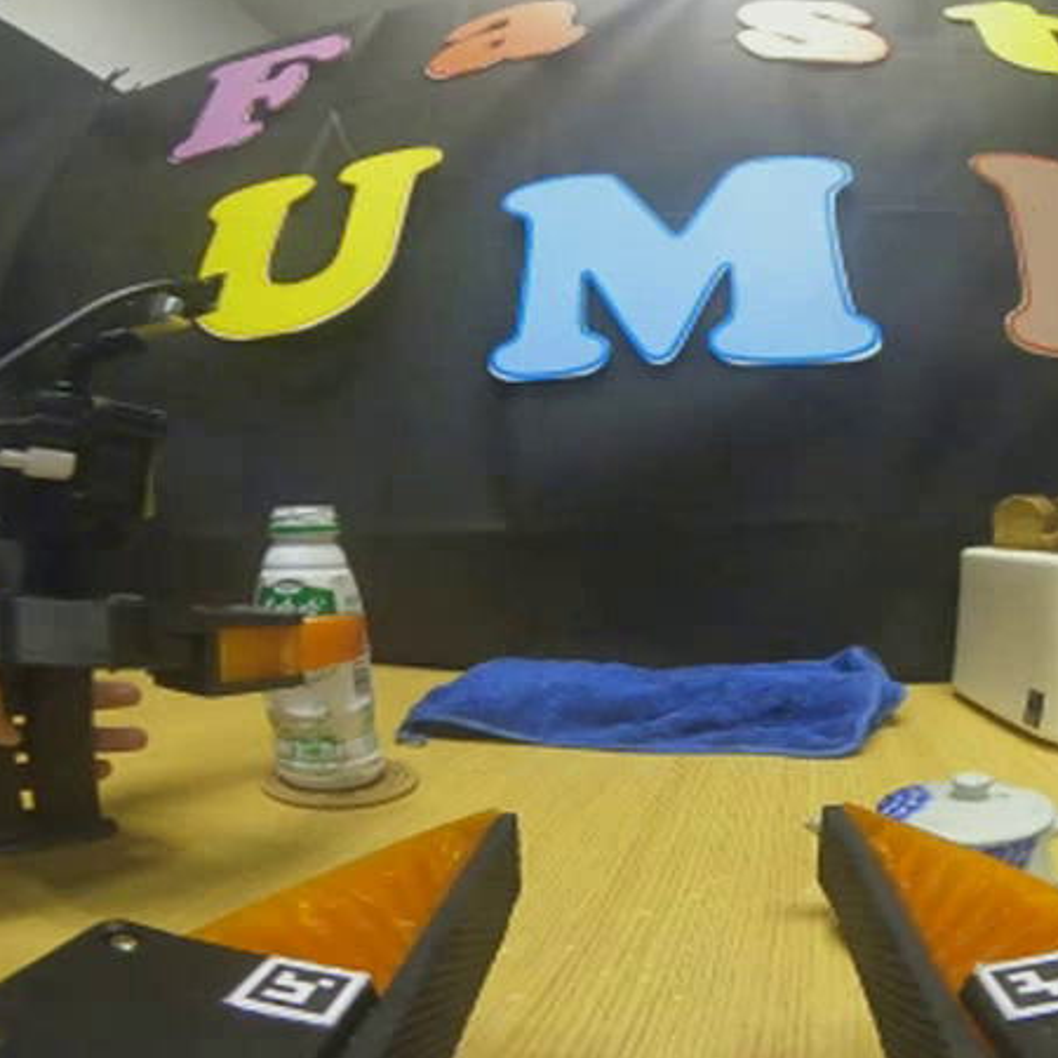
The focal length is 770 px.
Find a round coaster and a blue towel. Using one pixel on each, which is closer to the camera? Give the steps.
Round coaster: pixel (393, 781), depth ≈ 43.4 cm
Blue towel: pixel (581, 704), depth ≈ 54.1 cm
Comparison: 43.4 < 54.1
Answer: round coaster
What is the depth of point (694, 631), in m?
0.698
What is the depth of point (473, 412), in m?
0.694
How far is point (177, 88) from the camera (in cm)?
77.4
